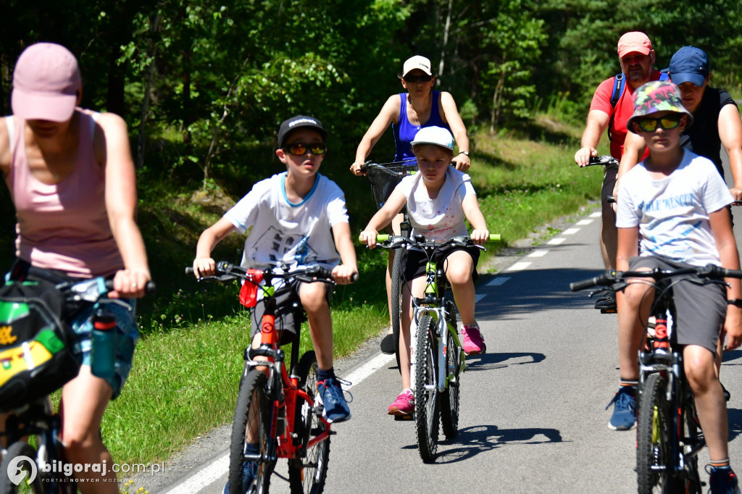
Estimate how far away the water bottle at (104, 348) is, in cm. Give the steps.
Edges: (103, 310), (102, 377)
Real span ≈ 23.5 cm
Span in pixels = √((103 - 102)² + (377 - 310)²) = 67 px
Focal length ≈ 2070 px
Distance from the camera = focal length · real span / span in pixels = 2070 · 23.5 / 67 = 726.0 cm
